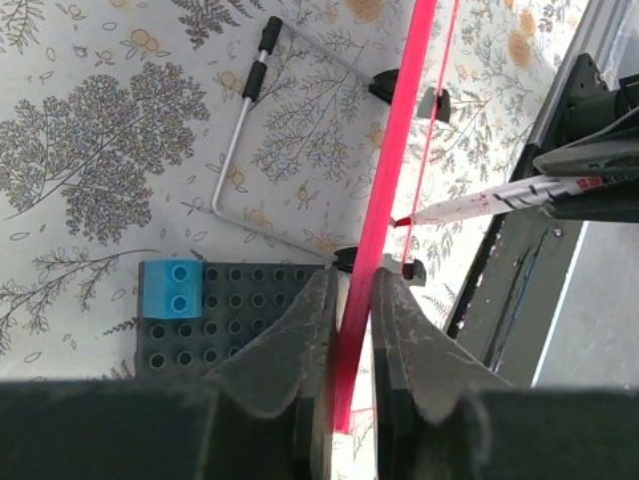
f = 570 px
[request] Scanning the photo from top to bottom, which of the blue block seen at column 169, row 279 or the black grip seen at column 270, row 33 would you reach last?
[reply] The blue block.
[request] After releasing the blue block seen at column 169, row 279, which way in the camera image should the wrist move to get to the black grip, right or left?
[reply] Right.
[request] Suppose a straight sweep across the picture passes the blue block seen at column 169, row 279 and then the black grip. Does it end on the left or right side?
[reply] Right.
